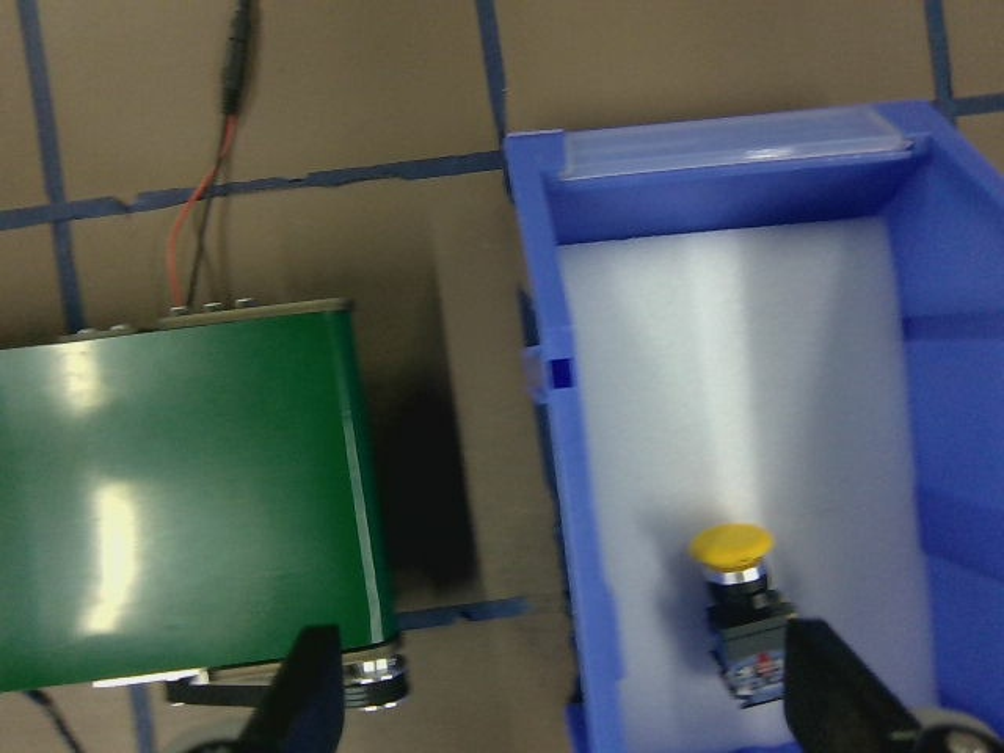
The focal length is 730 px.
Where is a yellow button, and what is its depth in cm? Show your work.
Location: (730, 548)
Endpoints: (691, 548), (771, 548)
Size in the image = 771 - 691 = 80 px
Real size: about 3.7 cm
Distance from the camera = focal length * real size / size in the image = 730 * 3.7 / 80 = 33.8 cm
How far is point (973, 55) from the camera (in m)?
0.386
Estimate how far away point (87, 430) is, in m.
0.314
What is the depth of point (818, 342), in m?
0.364
